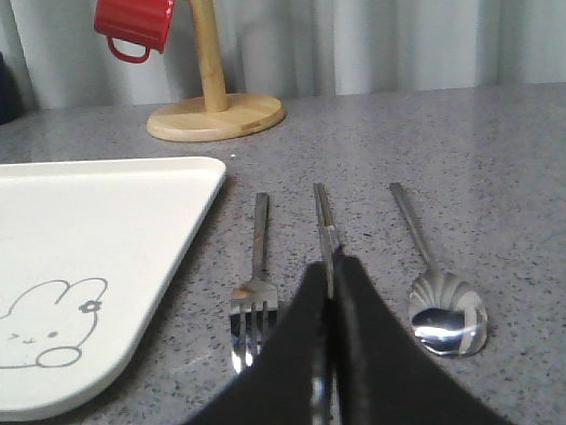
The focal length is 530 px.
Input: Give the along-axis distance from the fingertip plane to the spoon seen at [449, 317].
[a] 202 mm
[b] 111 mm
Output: [b]
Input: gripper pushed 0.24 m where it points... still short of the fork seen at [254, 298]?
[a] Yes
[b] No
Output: [b]
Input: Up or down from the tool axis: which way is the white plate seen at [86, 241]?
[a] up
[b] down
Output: [b]
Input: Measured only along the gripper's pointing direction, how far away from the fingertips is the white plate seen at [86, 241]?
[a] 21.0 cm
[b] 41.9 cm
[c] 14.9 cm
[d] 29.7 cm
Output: [a]
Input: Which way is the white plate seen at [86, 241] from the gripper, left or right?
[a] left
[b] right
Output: [a]
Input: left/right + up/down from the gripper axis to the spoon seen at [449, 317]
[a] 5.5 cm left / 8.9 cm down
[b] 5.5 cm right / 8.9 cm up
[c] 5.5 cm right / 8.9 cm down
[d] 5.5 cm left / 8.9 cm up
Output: [c]
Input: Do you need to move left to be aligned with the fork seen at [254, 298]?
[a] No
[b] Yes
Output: [b]
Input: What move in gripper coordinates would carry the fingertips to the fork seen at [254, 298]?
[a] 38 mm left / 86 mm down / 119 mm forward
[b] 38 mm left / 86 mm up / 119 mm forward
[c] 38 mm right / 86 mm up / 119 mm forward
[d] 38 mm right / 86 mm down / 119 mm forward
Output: [a]
